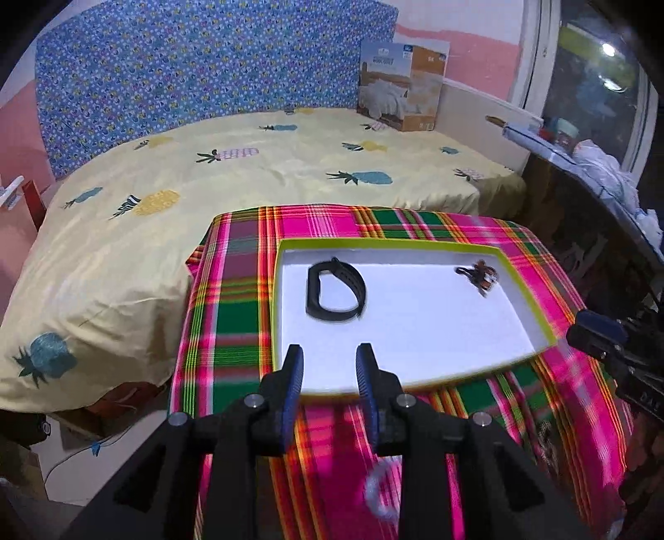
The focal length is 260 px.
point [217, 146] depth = 730 millimetres
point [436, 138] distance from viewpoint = 1150 millimetres
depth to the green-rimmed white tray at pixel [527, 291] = 236 millimetres
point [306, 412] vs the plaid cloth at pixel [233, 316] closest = Point [306, 412]
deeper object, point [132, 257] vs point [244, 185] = Point [244, 185]
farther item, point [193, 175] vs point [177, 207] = Point [193, 175]
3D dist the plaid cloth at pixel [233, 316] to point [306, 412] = 105 millimetres
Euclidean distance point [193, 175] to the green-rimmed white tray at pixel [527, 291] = 745 millimetres
